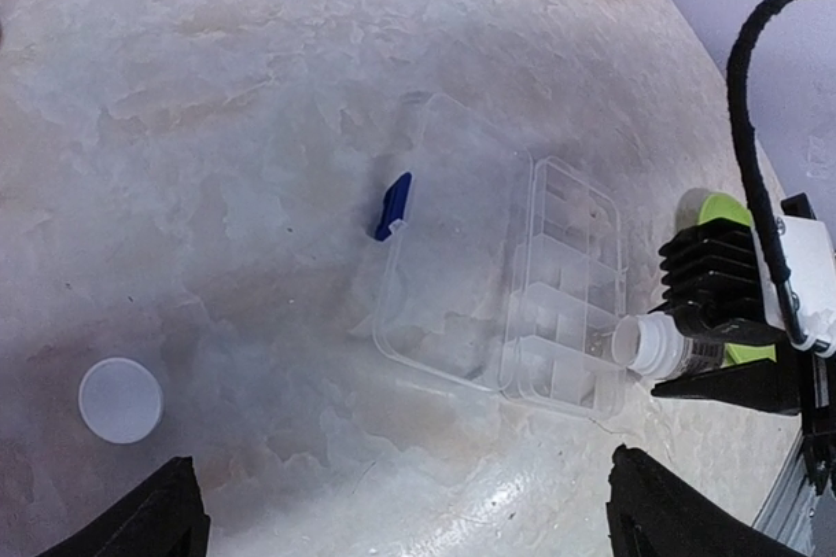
**The white cap seen at (118,395) stays put; to reach it, must the green plate seen at (720,205) move farther from the camera or closer to it?**
closer

**Camera-relative depth: does the white bottle seen at (649,345) move closer or farther to get to the white cap seen at (118,395)?**
closer

**In the photo, do the fingertips sit to the right or to the left of the white bottle seen at (649,345)?**
left

